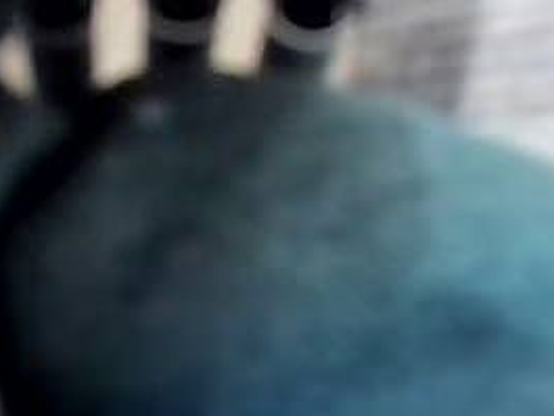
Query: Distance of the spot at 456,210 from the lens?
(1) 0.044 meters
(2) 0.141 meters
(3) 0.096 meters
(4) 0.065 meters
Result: 3
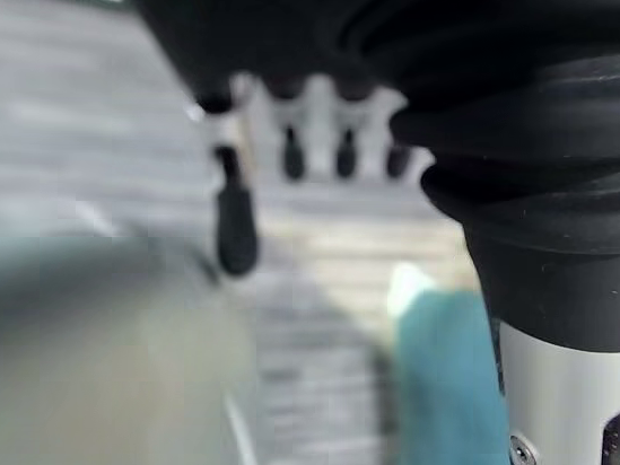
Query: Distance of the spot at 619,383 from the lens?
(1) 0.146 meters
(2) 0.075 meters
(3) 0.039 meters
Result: 2
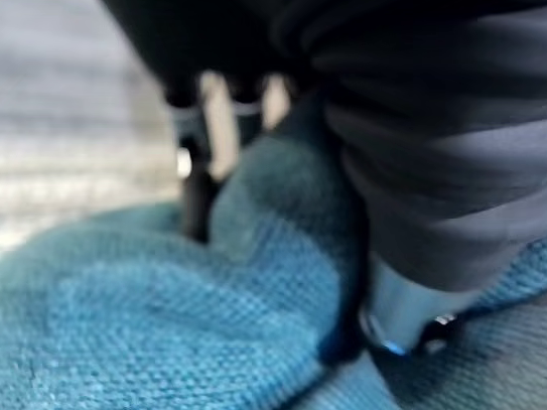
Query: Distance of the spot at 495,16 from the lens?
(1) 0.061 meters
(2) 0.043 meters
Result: 2
